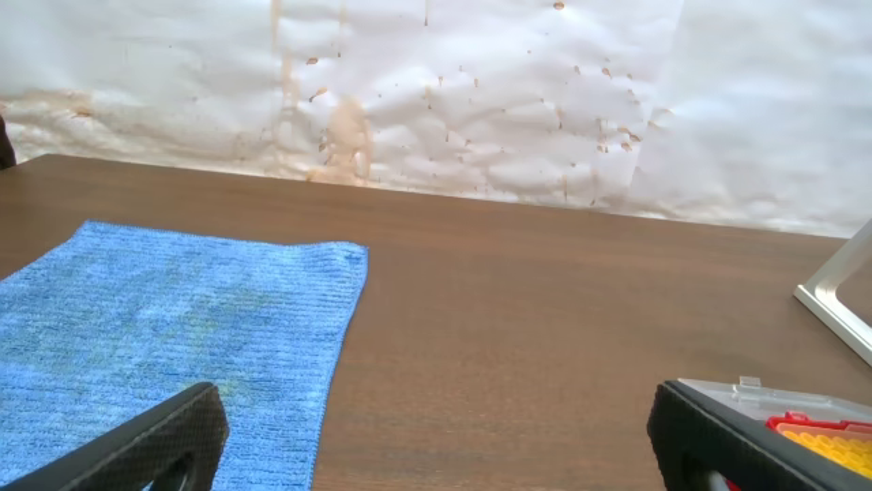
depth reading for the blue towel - 334mm.
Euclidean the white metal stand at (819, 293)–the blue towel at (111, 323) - 653mm.
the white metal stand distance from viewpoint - 448mm.
